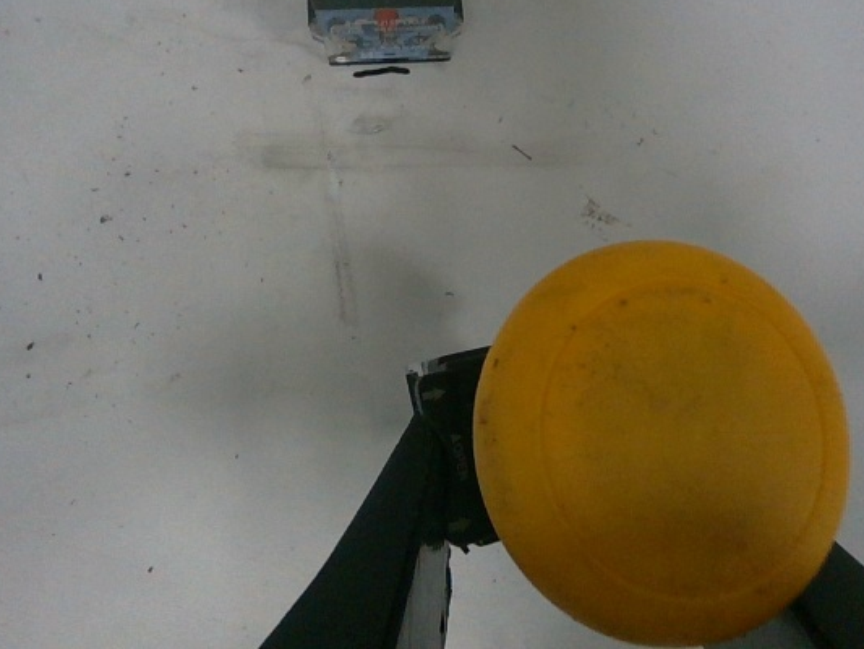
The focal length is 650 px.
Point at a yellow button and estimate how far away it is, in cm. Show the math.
Location: (662, 429)
Endpoints: (475, 443), (846, 443)
Size in pixels = 846 - 475 = 371 px
Actual size ≈ 3.8 cm
Distance = focal length * actual size / size in pixels = 650 * 3.8 / 371 = 6.7 cm
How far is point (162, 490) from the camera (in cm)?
14.9
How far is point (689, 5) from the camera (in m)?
0.186
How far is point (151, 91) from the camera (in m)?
0.169
